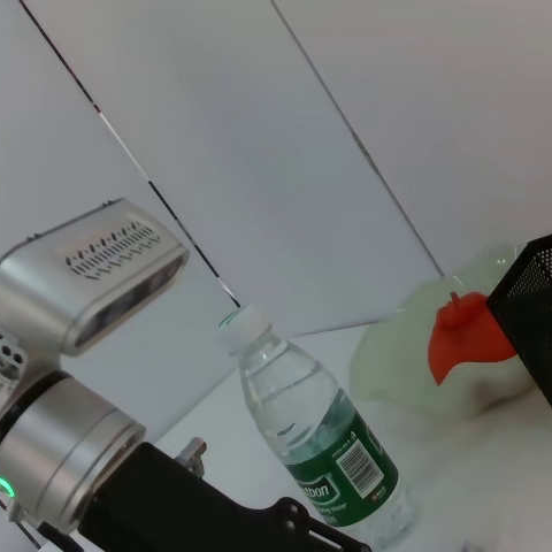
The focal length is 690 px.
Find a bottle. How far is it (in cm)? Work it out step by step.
Position in the image: (308, 420)
Opposite edges: (277, 455), (350, 401)
Apparent size = √((350 - 277)² + (455 - 401)²) = 91 px
True size ≈ 5.7 cm
Depth = focal length · true size / apparent size = 690 · 5.7 / 91 = 43.2 cm
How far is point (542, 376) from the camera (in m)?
0.41
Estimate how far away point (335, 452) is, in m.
0.43
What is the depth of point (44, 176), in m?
0.92
